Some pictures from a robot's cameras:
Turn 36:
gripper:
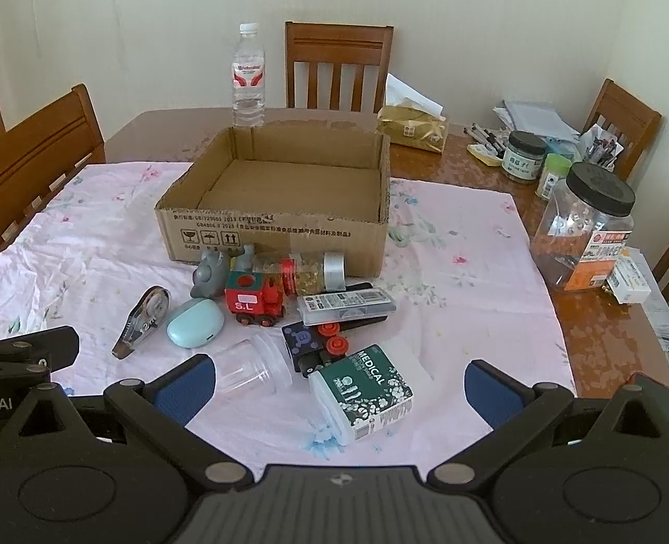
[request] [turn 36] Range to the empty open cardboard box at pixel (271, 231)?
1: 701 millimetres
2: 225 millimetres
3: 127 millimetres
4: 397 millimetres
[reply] 4: 397 millimetres
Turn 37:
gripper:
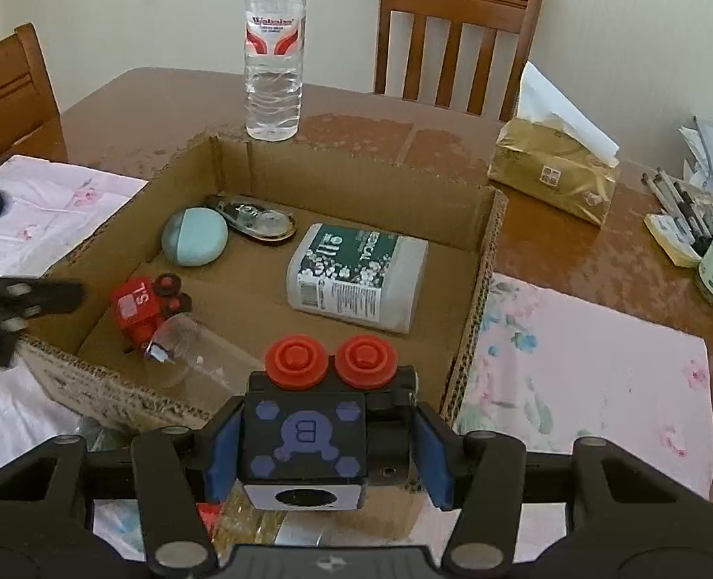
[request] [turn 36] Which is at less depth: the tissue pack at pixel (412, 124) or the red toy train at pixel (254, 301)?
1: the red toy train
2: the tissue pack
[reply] 1: the red toy train
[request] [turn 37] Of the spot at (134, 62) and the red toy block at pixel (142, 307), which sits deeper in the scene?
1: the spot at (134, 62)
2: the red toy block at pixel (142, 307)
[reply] 1: the spot at (134, 62)
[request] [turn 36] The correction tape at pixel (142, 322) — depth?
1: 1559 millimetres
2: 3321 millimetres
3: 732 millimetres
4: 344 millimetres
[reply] 4: 344 millimetres
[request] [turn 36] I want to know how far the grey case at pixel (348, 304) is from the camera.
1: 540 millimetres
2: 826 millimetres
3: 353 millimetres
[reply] 3: 353 millimetres
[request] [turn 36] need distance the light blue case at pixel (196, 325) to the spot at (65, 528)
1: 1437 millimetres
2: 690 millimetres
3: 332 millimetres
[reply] 3: 332 millimetres
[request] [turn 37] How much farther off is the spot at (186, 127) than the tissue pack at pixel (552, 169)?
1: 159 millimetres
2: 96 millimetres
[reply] 2: 96 millimetres
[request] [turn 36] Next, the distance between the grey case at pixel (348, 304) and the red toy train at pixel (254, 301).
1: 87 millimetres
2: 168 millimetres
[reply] 1: 87 millimetres
